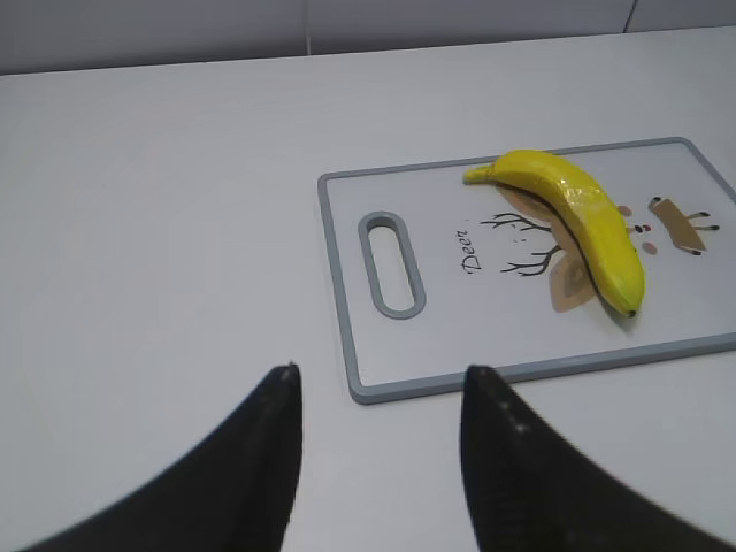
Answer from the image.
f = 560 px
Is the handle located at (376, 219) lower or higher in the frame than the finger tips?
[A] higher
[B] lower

[A]

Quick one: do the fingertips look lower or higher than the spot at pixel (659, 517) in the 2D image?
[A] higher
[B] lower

[A]

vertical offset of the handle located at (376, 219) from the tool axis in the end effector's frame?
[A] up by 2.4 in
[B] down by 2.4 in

[B]

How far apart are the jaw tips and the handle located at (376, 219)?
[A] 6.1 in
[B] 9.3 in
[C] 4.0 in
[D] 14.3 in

[D]

